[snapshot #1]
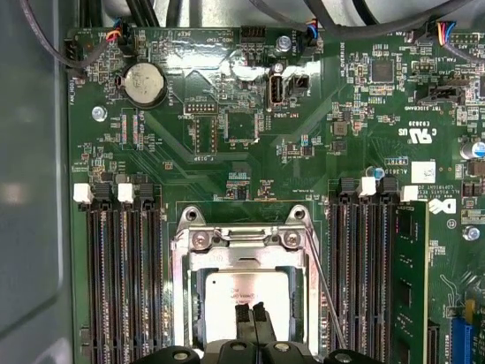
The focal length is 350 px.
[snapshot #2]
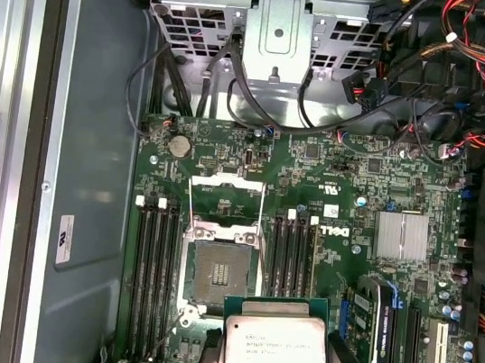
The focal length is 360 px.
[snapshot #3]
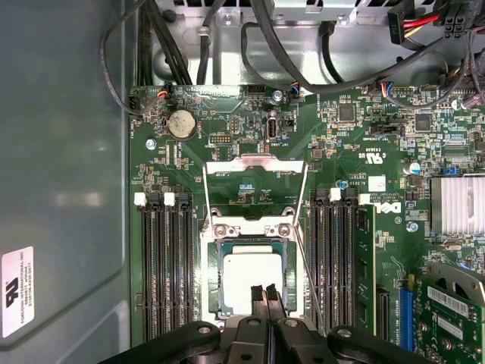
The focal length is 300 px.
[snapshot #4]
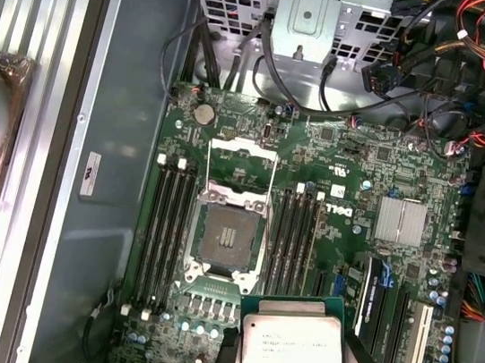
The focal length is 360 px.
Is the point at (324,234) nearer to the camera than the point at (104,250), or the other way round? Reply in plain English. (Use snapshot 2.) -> The nearer one is the point at (104,250).
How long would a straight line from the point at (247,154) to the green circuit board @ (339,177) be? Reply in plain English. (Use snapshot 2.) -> Close to 8.8 centimetres.
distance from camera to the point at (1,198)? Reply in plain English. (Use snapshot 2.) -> 35.6 centimetres, roughly.
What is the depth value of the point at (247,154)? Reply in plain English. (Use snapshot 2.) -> About 32.2 centimetres from the camera.
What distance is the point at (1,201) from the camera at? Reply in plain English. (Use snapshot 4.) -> Maybe 38.6 centimetres.
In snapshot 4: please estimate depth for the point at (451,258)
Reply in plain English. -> It's 32.8 centimetres away.
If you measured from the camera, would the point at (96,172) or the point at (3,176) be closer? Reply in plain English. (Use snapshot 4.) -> The point at (96,172).
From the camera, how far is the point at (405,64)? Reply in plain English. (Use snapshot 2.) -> 25.8 centimetres from the camera.
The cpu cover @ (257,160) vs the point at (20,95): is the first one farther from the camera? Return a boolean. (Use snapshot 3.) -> True
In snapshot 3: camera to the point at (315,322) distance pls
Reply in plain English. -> Looks like 22.1 centimetres.
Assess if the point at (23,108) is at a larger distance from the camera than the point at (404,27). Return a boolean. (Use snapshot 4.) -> True
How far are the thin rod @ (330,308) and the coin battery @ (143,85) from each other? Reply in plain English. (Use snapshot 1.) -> Somewhere around 14.9 centimetres.
